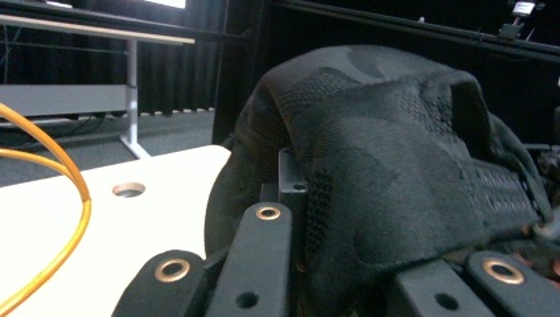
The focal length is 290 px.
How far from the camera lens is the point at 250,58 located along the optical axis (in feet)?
4.54

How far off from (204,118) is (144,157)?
0.93 meters

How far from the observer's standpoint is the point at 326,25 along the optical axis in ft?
3.95

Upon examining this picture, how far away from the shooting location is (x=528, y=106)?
916 millimetres

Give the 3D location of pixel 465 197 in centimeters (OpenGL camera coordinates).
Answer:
(4.5, -0.9, -6.9)

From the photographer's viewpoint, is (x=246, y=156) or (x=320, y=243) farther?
(x=246, y=156)

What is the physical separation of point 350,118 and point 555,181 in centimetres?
19.7

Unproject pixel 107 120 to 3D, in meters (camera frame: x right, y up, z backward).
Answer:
(-1.256, 0.277, -2.074)

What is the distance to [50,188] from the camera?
1.418 ft

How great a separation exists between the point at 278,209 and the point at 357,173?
0.076ft

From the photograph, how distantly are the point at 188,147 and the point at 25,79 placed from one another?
943mm

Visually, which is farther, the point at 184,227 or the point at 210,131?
the point at 210,131

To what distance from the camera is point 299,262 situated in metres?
0.08

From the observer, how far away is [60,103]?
146.9cm

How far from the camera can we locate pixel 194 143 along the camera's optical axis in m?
2.04

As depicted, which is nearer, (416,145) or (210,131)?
(416,145)

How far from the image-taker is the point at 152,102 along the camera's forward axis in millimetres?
2258
